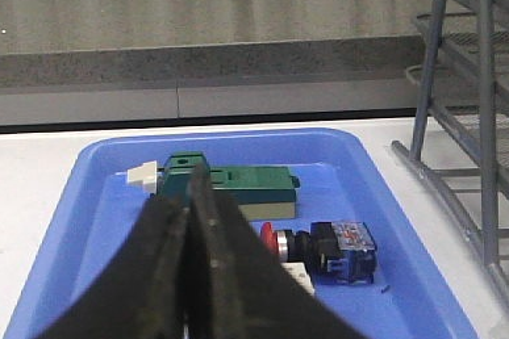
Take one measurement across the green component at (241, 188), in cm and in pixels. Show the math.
True span ≈ 10.9 cm
Opposite edges: (162, 175), (295, 197)
Apparent span = √((295 - 162)² + (197 - 175)²) = 135 px
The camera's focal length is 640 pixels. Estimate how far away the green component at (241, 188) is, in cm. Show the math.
Depth = focal length · true span / apparent span = 640 · 10.9 / 135 = 51.7 cm
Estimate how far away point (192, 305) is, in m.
0.104
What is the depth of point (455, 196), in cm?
50.6
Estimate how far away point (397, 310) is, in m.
0.412
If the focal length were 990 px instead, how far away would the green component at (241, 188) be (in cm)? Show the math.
Depth = focal length · true span / apparent span = 990 · 10.9 / 135 = 79.9 cm
